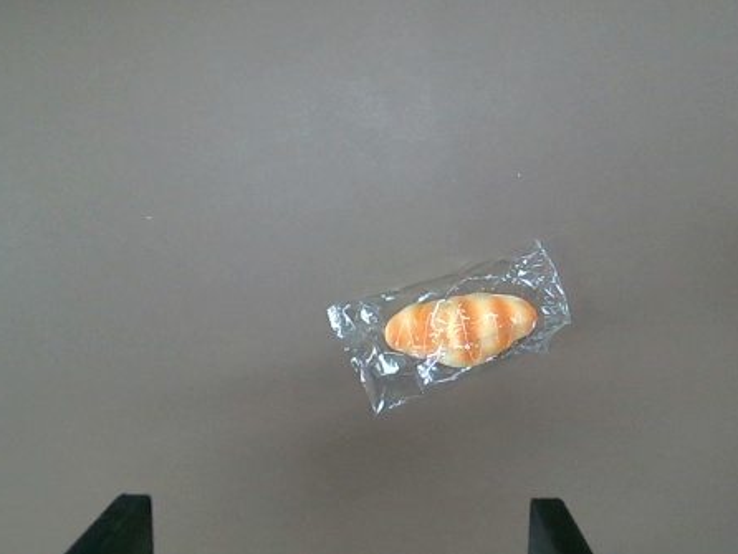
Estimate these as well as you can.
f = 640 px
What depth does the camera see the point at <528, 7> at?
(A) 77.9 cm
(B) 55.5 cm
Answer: B
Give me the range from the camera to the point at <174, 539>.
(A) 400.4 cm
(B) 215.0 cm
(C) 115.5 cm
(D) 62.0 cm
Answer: D
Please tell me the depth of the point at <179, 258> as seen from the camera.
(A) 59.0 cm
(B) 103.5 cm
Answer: A
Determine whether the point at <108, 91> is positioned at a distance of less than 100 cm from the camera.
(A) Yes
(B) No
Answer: A
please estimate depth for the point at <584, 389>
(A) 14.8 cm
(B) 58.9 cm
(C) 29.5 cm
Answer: B
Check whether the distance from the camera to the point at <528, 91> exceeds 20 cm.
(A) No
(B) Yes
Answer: B
